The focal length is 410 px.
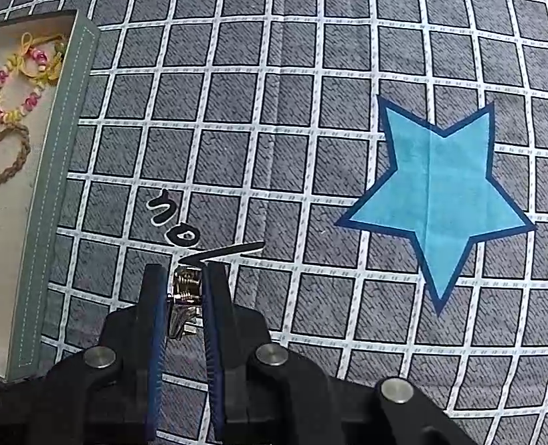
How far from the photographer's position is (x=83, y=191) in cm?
28.2

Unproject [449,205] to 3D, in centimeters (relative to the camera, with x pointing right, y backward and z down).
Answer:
(11.5, -25.0, -0.8)

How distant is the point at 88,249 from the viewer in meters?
0.276

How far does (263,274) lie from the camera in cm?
25.9

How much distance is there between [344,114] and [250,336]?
20.8 cm

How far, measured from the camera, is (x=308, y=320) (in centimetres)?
25.3

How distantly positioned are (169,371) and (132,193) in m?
0.127

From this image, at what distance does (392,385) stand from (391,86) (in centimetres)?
23.1

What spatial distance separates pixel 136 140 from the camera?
28.1 cm

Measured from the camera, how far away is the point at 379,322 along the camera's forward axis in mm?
247

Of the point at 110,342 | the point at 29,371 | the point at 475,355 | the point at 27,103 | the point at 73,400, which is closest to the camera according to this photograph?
the point at 73,400

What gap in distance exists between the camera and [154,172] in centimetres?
27.7

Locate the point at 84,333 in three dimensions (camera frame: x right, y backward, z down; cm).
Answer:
(-13.2, -26.9, 8.4)

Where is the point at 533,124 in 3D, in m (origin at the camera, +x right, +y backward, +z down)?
(0.191, -0.248, -0.061)

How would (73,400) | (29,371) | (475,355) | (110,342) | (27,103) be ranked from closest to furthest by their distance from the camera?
(73,400) → (110,342) → (475,355) → (29,371) → (27,103)

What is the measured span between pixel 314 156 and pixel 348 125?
0.031 m

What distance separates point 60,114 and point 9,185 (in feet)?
0.274

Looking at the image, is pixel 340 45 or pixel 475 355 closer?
pixel 475 355

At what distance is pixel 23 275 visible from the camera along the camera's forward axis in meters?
0.243

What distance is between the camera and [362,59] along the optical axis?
10.55 inches

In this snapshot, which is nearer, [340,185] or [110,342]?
[110,342]

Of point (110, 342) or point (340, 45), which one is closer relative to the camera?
point (110, 342)

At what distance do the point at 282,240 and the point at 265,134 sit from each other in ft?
0.230
